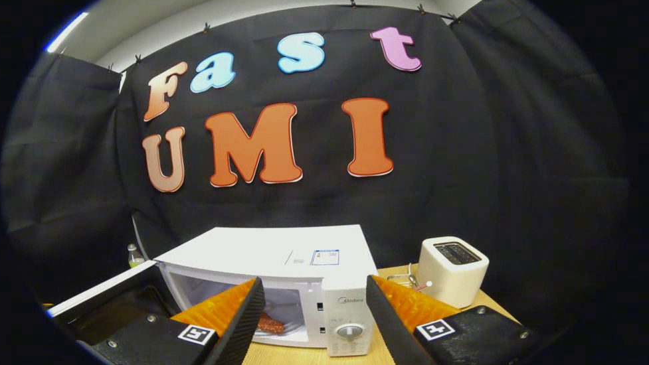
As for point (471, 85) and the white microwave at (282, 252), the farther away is point (471, 85).
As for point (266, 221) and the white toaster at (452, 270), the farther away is point (266, 221).
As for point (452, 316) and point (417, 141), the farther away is point (417, 141).
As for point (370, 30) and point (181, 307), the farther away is point (370, 30).
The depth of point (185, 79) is twenty-seven inches.
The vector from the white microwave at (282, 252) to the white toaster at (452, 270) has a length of thirteen inches.
